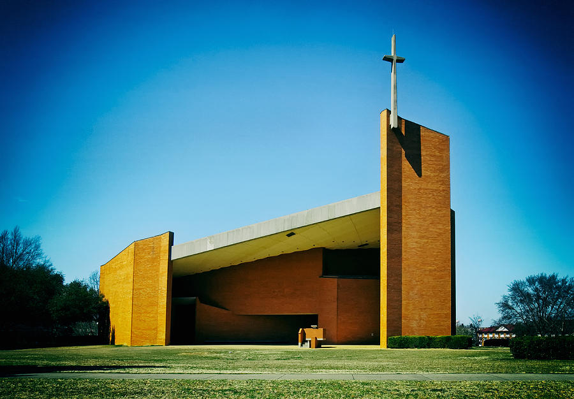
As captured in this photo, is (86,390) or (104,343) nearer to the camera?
(86,390)

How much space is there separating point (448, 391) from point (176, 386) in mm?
4585

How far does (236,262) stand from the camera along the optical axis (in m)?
39.6

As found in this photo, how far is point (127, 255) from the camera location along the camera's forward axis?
37375 millimetres

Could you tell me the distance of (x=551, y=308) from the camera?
57594mm

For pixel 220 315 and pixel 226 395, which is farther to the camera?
pixel 220 315

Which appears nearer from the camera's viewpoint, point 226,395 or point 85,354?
point 226,395

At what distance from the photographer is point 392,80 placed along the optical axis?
2980 centimetres

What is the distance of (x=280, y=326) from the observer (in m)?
42.2

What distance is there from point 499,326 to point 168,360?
60.3 metres

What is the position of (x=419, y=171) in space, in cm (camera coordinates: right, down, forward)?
(750, -157, 2930)

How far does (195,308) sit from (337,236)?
1229 cm

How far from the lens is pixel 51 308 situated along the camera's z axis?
41.2m

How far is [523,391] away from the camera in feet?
26.8

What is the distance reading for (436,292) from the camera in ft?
93.1

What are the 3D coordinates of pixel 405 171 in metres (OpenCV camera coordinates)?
(6.72, -1.57, 29.20)

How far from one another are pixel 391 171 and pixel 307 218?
5.77 meters

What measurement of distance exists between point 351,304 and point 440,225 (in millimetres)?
11632

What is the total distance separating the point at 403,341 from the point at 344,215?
7.82 m

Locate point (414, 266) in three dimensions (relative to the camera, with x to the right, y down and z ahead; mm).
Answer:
(7035, 3702, 28422)

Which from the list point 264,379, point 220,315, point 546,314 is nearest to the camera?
point 264,379

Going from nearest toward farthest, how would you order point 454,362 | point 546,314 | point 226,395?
point 226,395 → point 454,362 → point 546,314

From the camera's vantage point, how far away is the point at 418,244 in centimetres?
2861
